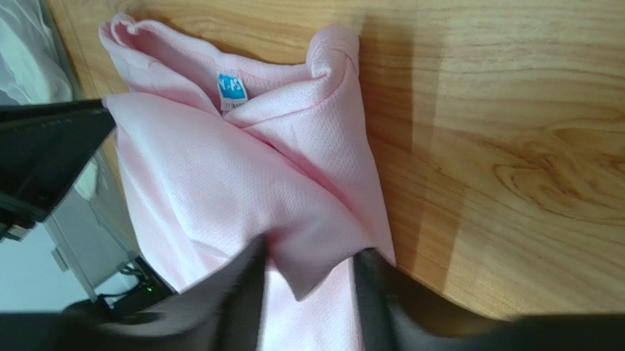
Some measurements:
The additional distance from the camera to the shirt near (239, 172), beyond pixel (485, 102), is 3.5 cm.
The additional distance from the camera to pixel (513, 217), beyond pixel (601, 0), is 3.6 cm.
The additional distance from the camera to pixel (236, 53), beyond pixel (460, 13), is 8.9 cm.
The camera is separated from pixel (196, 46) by 21.3 cm.
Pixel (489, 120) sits 11.6 cm from the camera.
